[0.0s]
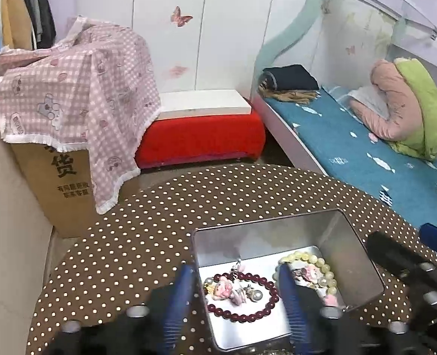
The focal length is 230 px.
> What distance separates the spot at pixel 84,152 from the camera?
roughly 0.757 m
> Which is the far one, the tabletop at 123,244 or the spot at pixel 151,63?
the spot at pixel 151,63
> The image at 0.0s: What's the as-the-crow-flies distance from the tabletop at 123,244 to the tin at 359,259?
roughly 0.244 m
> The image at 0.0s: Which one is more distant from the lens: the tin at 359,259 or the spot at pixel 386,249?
the tin at 359,259
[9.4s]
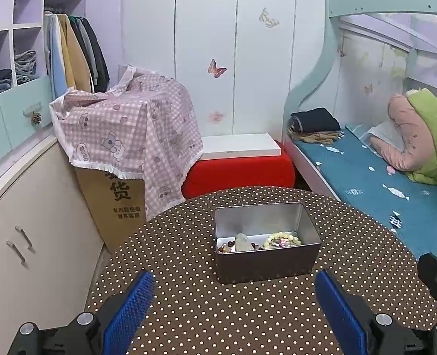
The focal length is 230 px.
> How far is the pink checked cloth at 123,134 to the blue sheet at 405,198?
roughly 1.379 m
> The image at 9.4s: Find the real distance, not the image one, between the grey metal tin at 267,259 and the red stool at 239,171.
roughly 1.202 m
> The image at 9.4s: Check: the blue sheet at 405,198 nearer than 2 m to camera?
yep
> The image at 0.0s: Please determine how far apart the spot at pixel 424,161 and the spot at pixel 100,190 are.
roughly 1.740 m
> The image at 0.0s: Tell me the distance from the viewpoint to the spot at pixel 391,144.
roughly 1.100 m
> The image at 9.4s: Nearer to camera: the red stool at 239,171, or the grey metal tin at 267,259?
the grey metal tin
